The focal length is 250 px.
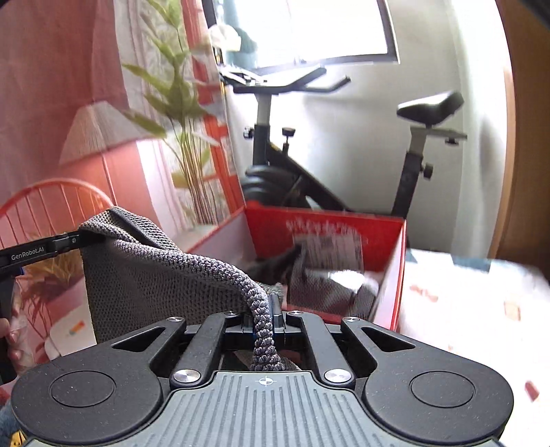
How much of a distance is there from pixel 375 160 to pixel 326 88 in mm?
385

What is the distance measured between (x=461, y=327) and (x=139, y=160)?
0.789m

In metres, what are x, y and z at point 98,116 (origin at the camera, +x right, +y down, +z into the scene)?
(-0.394, -0.298, 0.468)

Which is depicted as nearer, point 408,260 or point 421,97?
point 408,260

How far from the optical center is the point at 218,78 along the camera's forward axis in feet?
2.565

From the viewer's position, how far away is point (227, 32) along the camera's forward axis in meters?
1.052

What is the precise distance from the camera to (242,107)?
119.2 cm

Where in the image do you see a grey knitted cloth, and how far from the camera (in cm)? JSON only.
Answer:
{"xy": [144, 275], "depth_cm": 15.2}

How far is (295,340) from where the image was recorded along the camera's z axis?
91mm

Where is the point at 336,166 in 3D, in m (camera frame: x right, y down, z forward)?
(0.349, -0.348, 1.148)

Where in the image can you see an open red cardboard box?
[395, 268]

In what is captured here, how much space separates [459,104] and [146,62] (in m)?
0.890

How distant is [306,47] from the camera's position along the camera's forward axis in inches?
40.59

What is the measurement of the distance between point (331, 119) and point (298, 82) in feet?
1.704

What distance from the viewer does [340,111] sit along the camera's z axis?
1.006 meters

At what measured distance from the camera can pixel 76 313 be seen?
18.27 inches

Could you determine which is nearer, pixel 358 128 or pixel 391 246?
pixel 391 246

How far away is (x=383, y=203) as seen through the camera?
110.3 centimetres
